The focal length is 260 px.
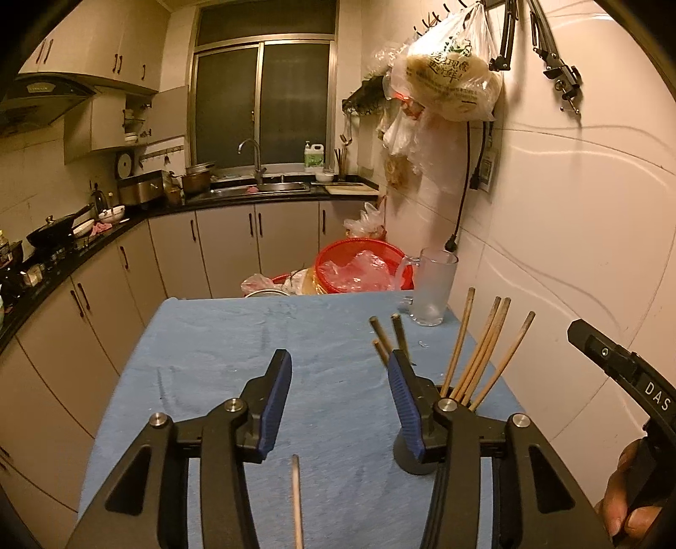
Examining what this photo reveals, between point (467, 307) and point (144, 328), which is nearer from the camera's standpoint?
point (467, 307)

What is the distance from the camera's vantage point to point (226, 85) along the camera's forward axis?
138.2 centimetres

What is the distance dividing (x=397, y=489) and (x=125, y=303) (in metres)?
1.44

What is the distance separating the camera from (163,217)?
1.26m

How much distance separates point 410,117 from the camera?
0.75 meters

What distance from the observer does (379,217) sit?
4.012 ft

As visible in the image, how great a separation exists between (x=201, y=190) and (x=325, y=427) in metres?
1.79

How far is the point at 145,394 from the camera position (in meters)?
0.32

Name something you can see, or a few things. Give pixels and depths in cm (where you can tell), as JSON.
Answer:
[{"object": "blue cloth", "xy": [220, 338], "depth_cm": 46.1}, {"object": "red basket", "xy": [359, 265], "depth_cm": 83.3}, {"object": "frosted glass mug", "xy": [432, 287]}, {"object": "white wall", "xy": [570, 253]}, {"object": "cup", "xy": [412, 462]}]

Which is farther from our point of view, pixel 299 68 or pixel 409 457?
pixel 299 68

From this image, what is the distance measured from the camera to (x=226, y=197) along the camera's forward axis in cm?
134.4

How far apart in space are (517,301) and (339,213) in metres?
1.14

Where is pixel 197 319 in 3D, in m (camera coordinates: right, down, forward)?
(-0.302, 0.065, 0.501)

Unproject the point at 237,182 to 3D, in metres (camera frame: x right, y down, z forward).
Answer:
(-0.742, -0.795, 1.708)

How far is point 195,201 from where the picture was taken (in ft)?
4.31

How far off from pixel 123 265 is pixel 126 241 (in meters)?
0.13

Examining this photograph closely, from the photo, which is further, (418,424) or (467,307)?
(467,307)

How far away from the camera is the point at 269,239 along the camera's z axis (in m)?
1.46
